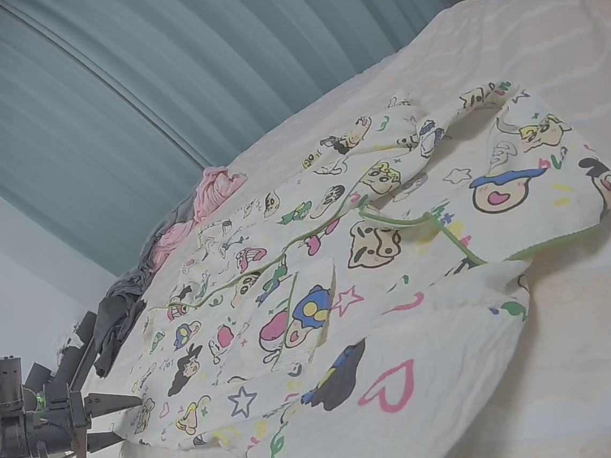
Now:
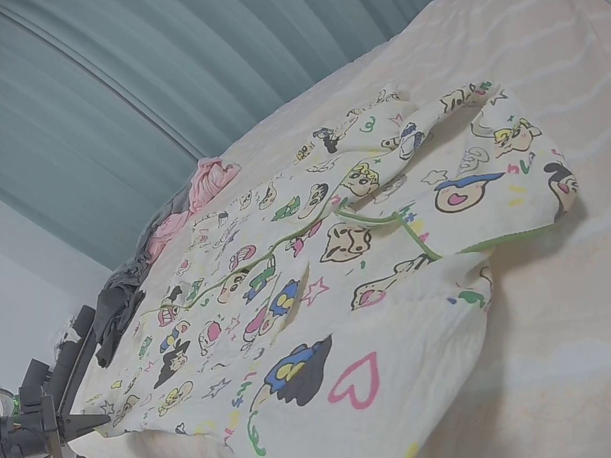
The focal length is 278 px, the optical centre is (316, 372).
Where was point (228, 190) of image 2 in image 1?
[233, 200]
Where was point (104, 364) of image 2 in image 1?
[102, 374]
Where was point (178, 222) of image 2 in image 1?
[182, 231]
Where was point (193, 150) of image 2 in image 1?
[199, 158]
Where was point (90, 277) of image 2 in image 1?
[94, 283]
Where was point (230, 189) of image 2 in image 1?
[236, 199]
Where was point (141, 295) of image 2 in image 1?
[142, 304]
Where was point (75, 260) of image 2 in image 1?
[81, 265]
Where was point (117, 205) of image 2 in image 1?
[124, 213]
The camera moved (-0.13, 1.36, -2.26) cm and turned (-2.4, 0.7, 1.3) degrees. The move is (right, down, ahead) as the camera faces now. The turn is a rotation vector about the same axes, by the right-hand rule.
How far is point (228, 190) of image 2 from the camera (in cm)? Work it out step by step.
In image 1: (233, 200)
Lens distortion: too large to triangulate
Depth ≈ 61.0 cm
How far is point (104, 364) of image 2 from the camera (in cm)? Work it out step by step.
In image 1: (102, 374)
Lens distortion: too large to triangulate
Depth ≈ 64.4 cm
